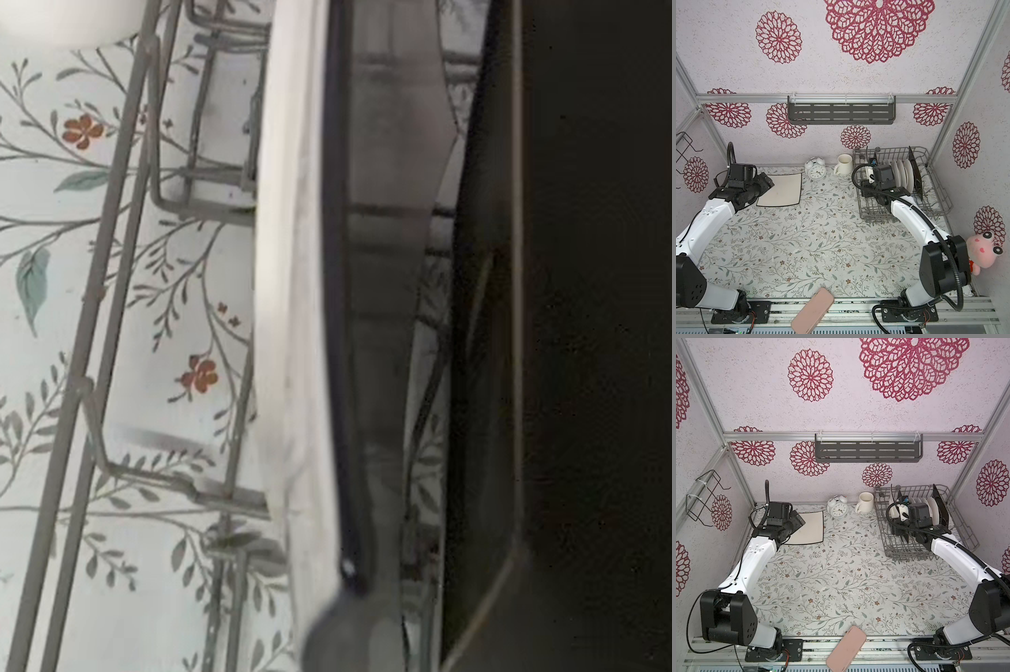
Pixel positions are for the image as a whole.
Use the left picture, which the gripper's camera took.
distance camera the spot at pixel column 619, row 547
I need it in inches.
5.0 inches.
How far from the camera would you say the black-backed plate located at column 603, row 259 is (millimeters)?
141 millimeters.
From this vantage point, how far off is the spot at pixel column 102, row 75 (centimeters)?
36.5 centimeters.
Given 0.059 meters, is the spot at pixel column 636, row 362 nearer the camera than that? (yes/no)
No.
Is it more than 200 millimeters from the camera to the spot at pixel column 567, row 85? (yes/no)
No.
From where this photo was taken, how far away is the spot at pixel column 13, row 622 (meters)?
0.284 meters.
